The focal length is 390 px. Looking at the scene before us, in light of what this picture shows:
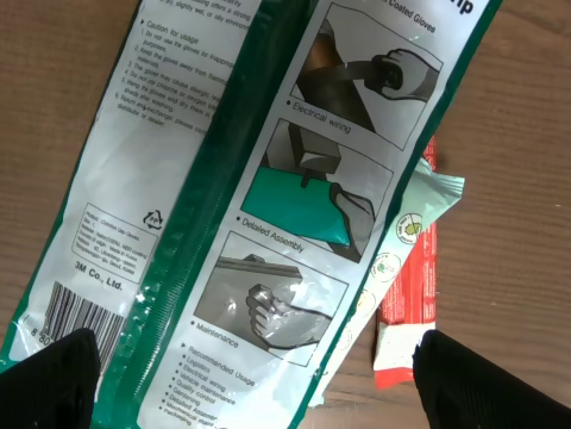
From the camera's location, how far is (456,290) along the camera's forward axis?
20.2 cm

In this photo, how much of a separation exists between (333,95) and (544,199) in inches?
5.12

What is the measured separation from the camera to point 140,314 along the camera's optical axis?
0.509 feet

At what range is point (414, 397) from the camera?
0.206 m

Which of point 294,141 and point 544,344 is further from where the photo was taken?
point 544,344

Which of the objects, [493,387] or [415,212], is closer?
[493,387]

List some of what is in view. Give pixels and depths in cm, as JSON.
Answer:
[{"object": "barcode", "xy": [85, 316], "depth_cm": 15.7}, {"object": "green-and-white glove package", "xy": [263, 215], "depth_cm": 14.9}]

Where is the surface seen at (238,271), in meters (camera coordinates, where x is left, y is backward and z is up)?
(0.019, -0.152, -0.022)

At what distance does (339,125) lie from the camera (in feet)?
0.481

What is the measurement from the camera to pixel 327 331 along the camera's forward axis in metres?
0.155

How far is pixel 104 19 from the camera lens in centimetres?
16.2

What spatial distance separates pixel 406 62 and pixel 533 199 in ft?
0.349

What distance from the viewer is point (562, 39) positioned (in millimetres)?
193

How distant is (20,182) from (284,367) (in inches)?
5.57

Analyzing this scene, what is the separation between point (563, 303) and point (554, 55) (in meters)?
0.124

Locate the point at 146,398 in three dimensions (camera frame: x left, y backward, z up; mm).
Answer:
(59, -158, -78)

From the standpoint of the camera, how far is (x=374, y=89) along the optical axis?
5.80 inches

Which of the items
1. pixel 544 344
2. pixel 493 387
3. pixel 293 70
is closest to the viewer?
pixel 493 387
